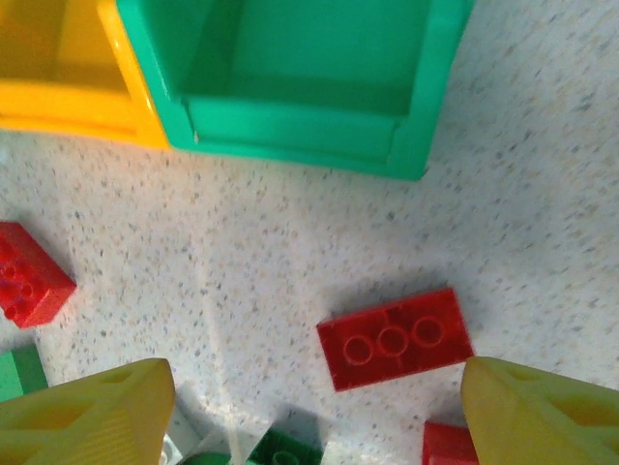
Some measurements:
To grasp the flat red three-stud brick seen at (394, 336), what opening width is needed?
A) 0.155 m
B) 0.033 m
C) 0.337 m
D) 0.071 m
B
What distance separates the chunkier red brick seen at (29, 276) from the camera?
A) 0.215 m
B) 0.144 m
A
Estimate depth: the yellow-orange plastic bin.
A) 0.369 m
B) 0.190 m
B
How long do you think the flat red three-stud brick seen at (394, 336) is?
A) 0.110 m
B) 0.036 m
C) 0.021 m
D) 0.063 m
D
